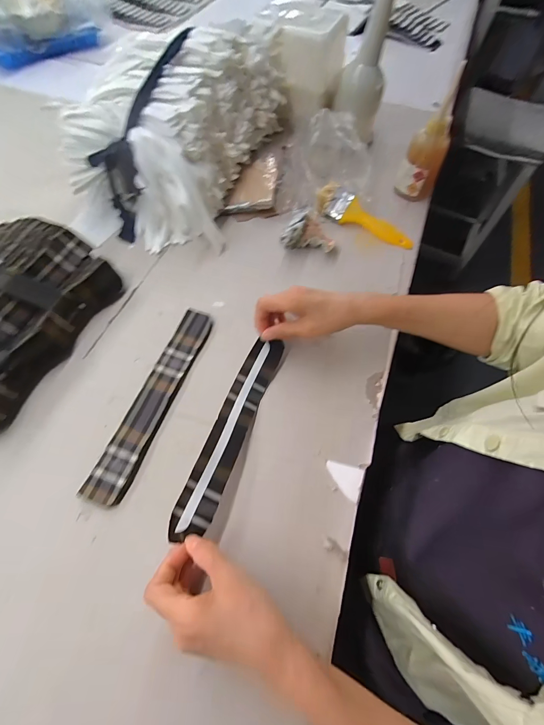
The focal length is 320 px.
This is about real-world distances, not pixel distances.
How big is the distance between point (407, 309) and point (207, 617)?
1.179 feet

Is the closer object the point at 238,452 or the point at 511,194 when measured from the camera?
the point at 238,452

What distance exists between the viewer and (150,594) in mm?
259

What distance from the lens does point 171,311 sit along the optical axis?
46.0 centimetres

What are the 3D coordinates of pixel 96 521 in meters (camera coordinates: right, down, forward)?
(-0.191, 0.173, 0.349)

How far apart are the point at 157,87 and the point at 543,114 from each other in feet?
4.515

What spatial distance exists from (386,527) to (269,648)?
0.258 metres

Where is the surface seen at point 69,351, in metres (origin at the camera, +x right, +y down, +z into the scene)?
(-0.276, -0.015, 0.438)

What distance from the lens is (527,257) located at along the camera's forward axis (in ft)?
4.601

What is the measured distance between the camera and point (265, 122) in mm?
571

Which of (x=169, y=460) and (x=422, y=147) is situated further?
(x=422, y=147)

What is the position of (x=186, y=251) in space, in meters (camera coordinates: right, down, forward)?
(-0.139, -0.180, 0.521)

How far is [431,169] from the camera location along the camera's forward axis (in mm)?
528

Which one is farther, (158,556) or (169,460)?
(169,460)

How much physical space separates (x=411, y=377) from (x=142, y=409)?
0.824 metres

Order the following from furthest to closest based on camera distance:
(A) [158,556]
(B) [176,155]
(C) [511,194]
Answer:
(C) [511,194] > (B) [176,155] > (A) [158,556]

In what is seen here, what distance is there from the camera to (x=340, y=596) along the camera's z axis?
308mm

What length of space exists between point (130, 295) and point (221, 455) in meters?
0.288

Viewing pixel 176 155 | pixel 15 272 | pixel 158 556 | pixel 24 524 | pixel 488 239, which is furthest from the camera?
pixel 488 239

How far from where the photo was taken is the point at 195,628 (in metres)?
0.239

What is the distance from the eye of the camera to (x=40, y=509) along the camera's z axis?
1.200 feet

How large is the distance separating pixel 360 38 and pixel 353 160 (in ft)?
2.281

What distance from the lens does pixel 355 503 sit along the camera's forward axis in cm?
34.8
